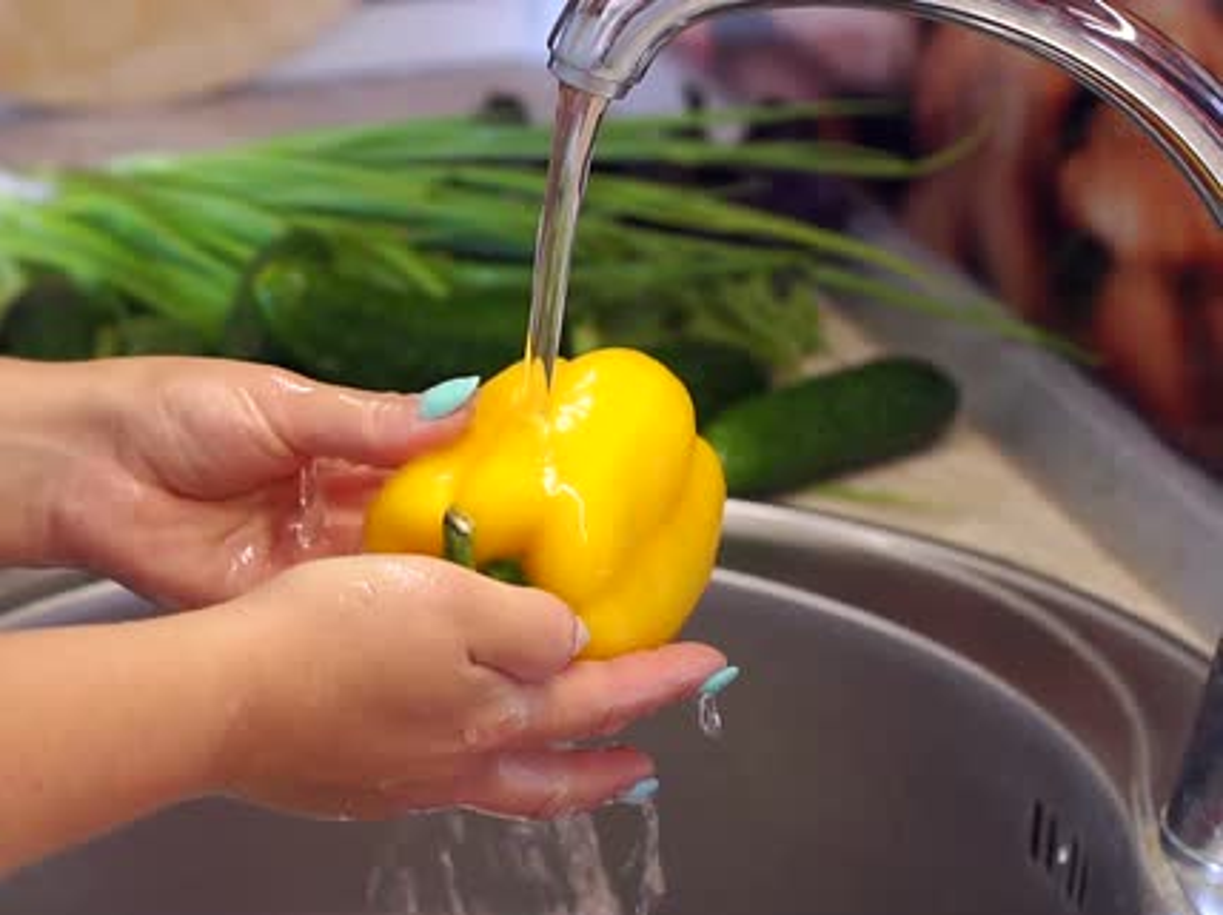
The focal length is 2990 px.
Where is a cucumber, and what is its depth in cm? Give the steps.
Pixel: (369, 323)
Opposite edges: (235, 303), (520, 343)
Size in the image = sqrt((520 - 235)**2 + (343 - 303)**2) = 288 px
Physical size ~ 10.2 cm
Distance = focal length * physical size / size in the image = 2990 * 10.2 / 288 = 105.9 cm
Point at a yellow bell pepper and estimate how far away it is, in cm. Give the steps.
Pixel: (574, 497)
Opposite edges: (394, 474), (719, 517)
Size in the image = sqrt((719 - 394)**2 + (517 - 474)**2) = 328 px
Physical size ~ 8.9 cm
Distance = focal length * physical size / size in the image = 2990 * 8.9 / 328 = 81.1 cm
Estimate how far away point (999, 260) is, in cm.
113.9
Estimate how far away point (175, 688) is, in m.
0.721
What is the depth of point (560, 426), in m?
0.813
